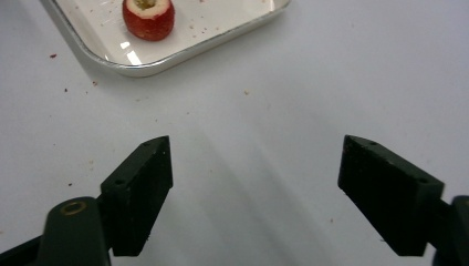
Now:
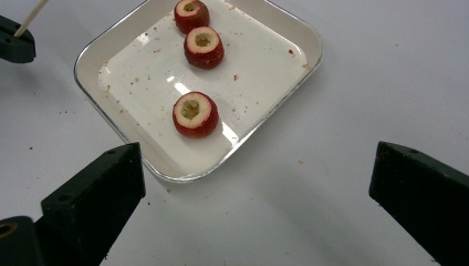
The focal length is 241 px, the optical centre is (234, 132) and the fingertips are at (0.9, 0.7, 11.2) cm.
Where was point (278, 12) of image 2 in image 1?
out of view
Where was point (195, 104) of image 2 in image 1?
[152, 0]
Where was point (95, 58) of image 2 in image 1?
out of view
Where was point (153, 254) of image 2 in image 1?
[55, 142]
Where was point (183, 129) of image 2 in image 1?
[131, 16]
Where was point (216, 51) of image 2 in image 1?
out of view
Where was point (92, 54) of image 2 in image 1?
out of view
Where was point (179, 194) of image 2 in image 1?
[107, 89]
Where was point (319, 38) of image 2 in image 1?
out of view
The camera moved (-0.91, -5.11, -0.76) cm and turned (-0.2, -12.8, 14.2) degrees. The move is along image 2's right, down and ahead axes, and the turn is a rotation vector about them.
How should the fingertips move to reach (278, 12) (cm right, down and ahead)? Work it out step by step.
Same point in image 1: out of view, so can't triangulate
Estimated depth ≈ 18.7 cm
Right of the camera = (x − centre x) × depth / focal length = (278 − 234) × 18.7 / 241 = 3.4 cm
Down from the camera = (y − centre y) × depth / focal length = (12 − 132) × 18.7 / 241 = -9.3 cm
Offset = (right, down, depth) − fingertips = (3.4, -9.3, 18.7) − (0.9, 0.7, 11.2) = (2.5, -10.0, 7.5) cm
If I closed now, would that point be between the fingertips? no
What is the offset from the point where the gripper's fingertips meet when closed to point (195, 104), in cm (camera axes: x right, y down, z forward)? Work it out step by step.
Same point in image 1: (152, 0)
Lens distortion: small
Without the rotation = (152, 0) rotated by (0.2, 12.8, -14.2) degrees = (180, 23)
Shift in y = 23 − 104 = -81 px
Pixels from centre = 23 − 132 = -109 px
Depth = (focal length × move down − pixels from centre × move ahead) / shift = (241 × (-5.11) − (-109) × (-0.76)) / (-81) = (-1231.51 − 82.84) / (-81) = -1314.35 / (-81) = 16.2 cm
Right of the camera = (x − centre x) × depth / focal length = (195 − 234) × 16.2 / 241 = -2.6 cm
Down from the camera = (y − centre y) × depth / focal length = (104 − 132) × 16.2 / 241 = -1.9 cm
Offset = (right, down, depth) − fingertips = (-2.6, -1.9, 16.2) − (0.9, 0.7, 11.2) = (-3.5, -2.6, 5.0) cm
If I closed now, would that point be between the fingertips? no
